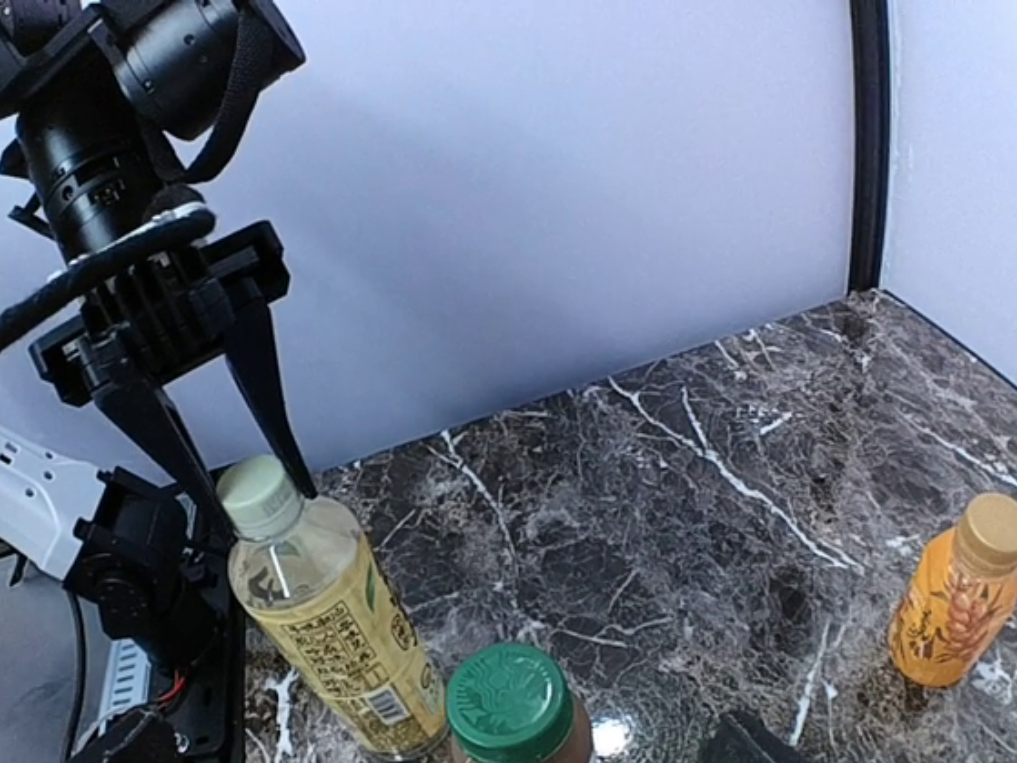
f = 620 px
- If this image were displayed normally, would the bottle near (308, 581) show up on the left or right half?
= left
- With sorted(objs, key=lambda o: -o.x), would the bottle near (308, 581) appear after or before a detection at the image's centre column?
= after
